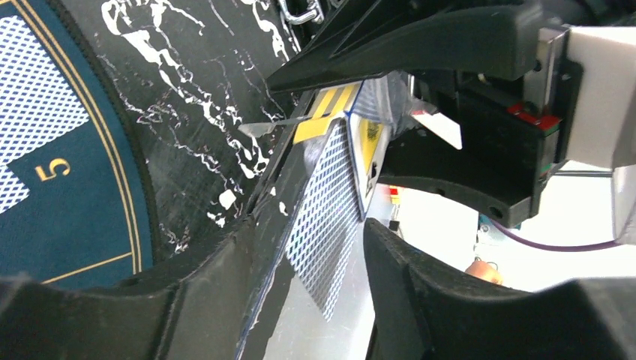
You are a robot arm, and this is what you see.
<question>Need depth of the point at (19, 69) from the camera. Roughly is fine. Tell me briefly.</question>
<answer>The depth at the point at (19, 69) is 18 centimeters.</answer>
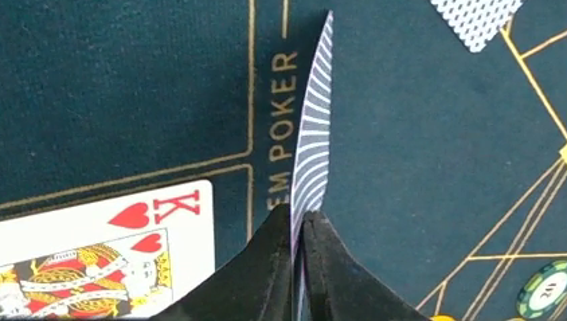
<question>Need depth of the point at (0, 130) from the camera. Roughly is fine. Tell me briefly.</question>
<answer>The depth at the point at (0, 130) is 15 centimeters.</answer>
